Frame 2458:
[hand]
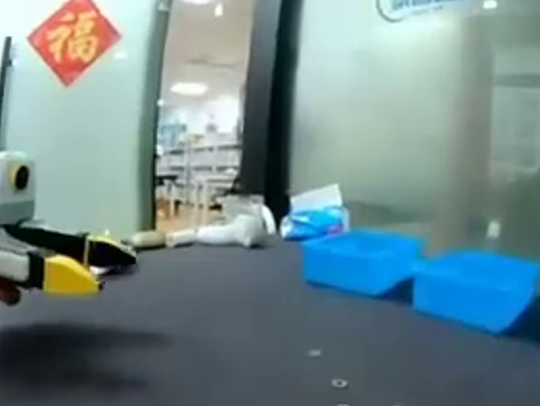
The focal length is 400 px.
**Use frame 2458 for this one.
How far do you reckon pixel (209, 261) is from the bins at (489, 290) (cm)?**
42.3 centimeters.

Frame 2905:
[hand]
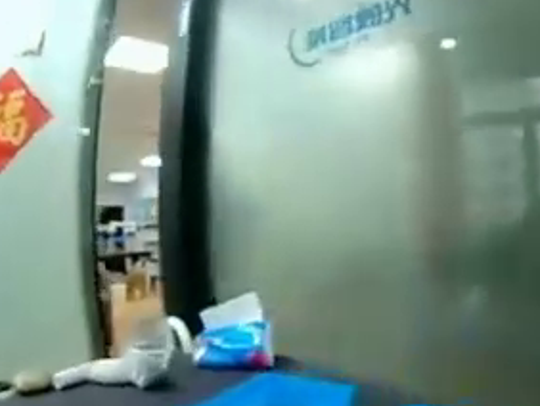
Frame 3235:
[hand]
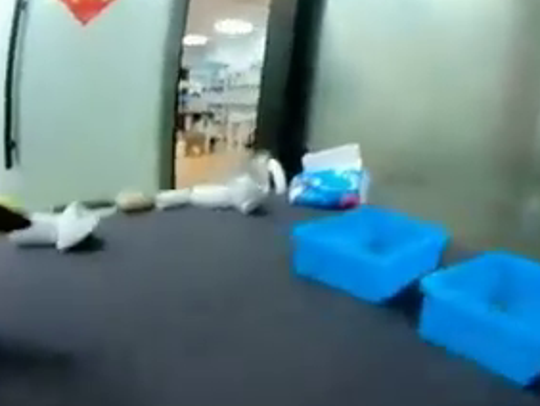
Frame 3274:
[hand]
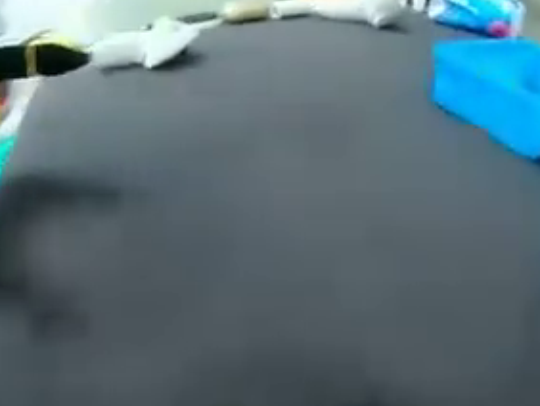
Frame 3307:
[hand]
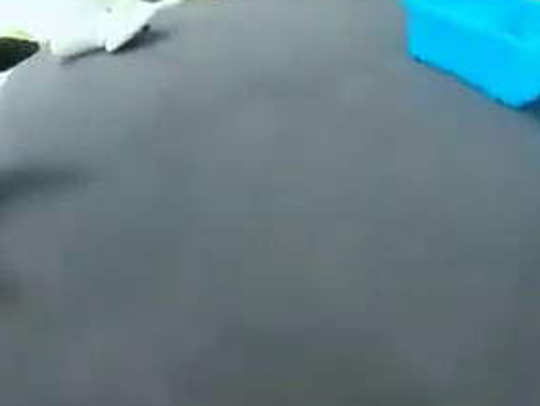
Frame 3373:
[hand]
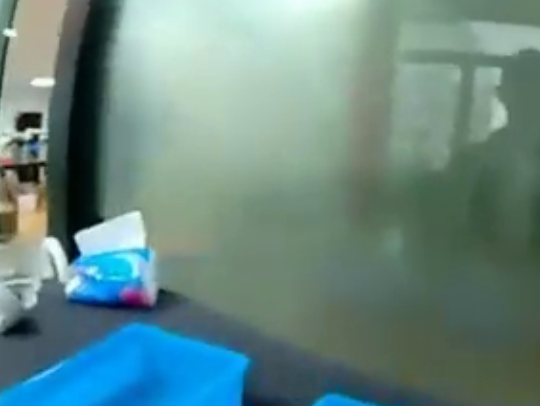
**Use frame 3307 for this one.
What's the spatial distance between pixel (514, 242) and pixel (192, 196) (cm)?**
15.9 centimeters.

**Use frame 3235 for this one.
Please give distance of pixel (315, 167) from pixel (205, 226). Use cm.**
25.8 centimeters.

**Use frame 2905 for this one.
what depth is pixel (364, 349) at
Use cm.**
53.6 centimeters.

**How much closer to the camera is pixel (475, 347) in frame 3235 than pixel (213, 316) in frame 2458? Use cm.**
13.0 centimeters.

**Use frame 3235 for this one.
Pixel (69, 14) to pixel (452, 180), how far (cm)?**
161.3 centimeters.

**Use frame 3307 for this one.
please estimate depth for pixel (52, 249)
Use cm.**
19.8 centimeters.

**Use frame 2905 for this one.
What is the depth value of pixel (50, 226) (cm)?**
151.9 centimeters.

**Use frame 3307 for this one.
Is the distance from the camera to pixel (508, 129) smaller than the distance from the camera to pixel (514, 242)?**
No.

